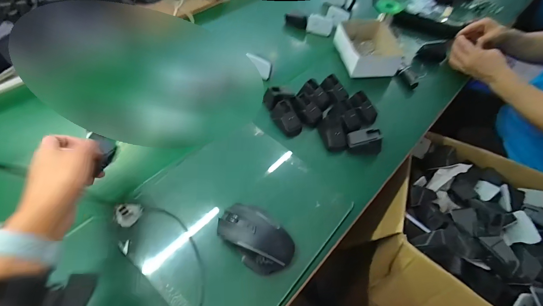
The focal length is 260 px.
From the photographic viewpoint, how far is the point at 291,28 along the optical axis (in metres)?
0.753

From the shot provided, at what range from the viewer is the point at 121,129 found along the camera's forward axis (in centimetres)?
49.2

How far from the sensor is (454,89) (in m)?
0.635

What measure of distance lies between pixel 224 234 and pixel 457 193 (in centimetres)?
57.1

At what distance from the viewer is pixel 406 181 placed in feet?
1.849

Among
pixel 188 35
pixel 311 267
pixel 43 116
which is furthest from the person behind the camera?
pixel 188 35

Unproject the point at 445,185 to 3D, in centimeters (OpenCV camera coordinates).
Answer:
(40.7, 7.6, 60.9)

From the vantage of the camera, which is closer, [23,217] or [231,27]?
[23,217]

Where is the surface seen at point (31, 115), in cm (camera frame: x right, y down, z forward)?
(-51.5, -8.0, 55.8)

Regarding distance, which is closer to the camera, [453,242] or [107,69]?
[453,242]

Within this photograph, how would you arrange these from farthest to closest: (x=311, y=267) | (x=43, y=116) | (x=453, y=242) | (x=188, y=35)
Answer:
(x=188, y=35), (x=43, y=116), (x=453, y=242), (x=311, y=267)

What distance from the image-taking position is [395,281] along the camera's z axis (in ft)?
1.602

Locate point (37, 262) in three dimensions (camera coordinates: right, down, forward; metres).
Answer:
(-0.221, 0.103, 0.246)

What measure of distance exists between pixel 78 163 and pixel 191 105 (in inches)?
11.66

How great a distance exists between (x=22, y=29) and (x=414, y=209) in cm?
90.5

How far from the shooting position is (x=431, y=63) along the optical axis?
0.683 meters

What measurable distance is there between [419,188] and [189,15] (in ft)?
2.463

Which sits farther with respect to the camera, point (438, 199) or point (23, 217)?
point (438, 199)

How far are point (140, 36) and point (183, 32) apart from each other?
115 mm

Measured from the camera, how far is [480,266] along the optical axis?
1.472 ft

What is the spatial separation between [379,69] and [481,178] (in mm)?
387

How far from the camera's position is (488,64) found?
0.588 m

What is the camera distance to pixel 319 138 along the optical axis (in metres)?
0.526
